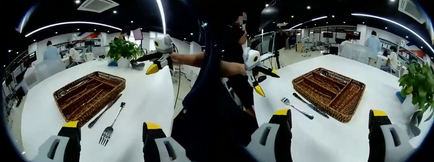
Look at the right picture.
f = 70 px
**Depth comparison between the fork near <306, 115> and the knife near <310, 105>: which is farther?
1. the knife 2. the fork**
1.

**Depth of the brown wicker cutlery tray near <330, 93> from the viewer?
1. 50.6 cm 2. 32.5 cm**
2.

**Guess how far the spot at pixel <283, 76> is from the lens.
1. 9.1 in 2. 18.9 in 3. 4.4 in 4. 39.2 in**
2.

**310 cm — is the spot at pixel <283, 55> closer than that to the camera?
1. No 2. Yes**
1.

